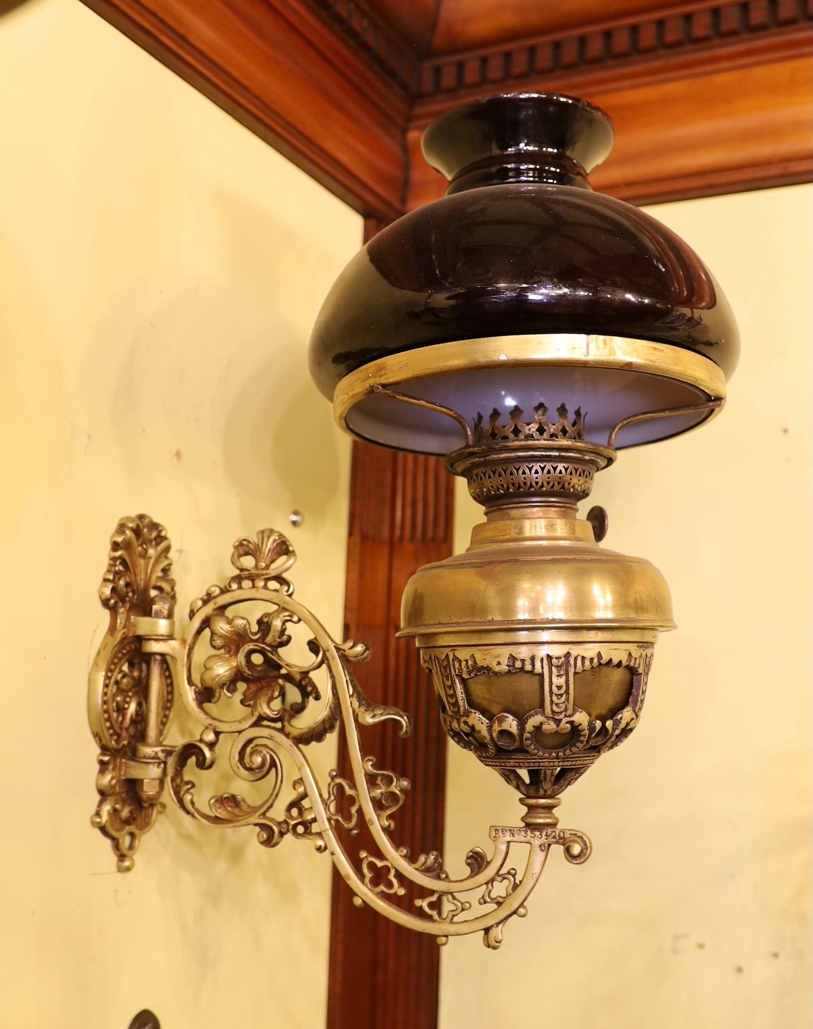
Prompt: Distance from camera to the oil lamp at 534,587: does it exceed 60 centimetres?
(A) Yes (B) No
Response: A

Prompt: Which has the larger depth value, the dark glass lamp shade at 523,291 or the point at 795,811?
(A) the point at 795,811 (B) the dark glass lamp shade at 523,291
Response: A

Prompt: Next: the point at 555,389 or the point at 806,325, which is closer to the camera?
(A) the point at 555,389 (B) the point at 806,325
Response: A

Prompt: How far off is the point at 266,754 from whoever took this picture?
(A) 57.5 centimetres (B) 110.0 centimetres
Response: B

